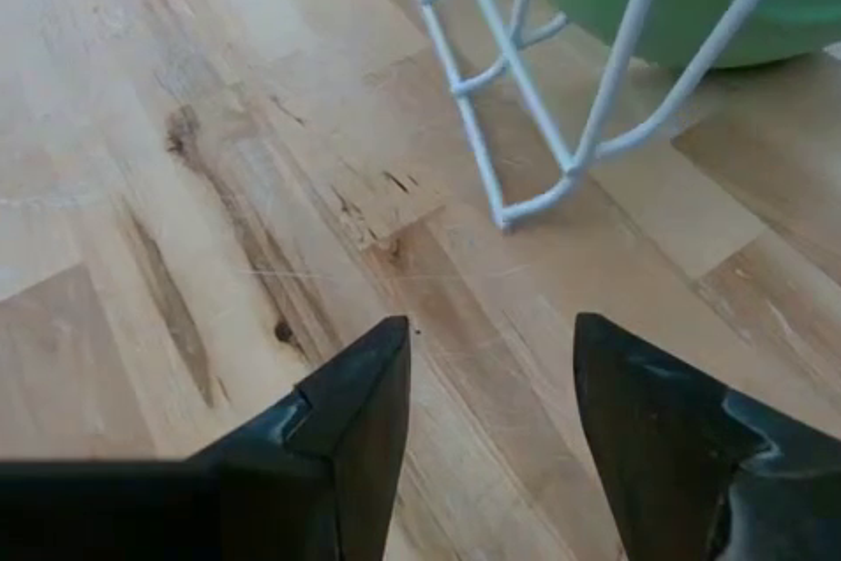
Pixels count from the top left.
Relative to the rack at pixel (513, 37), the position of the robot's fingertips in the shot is lower.
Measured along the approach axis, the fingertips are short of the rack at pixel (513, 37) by 0.20 m.
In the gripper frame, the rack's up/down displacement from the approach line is 0.05 m up.
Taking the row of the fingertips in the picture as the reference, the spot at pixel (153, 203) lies above it.
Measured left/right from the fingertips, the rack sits 0.02 m to the right.
